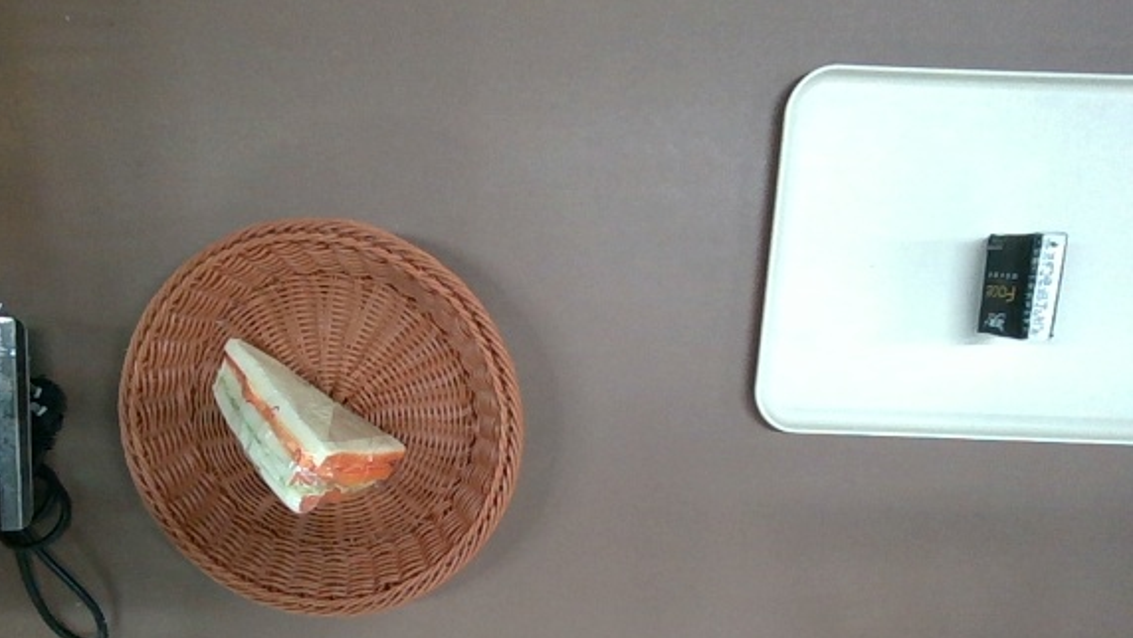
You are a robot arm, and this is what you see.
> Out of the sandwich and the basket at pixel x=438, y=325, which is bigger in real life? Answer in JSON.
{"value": "basket"}
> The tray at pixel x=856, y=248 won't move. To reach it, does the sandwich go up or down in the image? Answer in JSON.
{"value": "up"}
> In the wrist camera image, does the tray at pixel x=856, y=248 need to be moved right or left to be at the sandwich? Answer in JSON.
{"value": "left"}
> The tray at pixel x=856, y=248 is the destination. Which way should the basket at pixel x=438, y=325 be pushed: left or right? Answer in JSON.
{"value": "right"}
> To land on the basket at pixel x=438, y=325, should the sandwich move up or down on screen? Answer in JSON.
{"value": "up"}
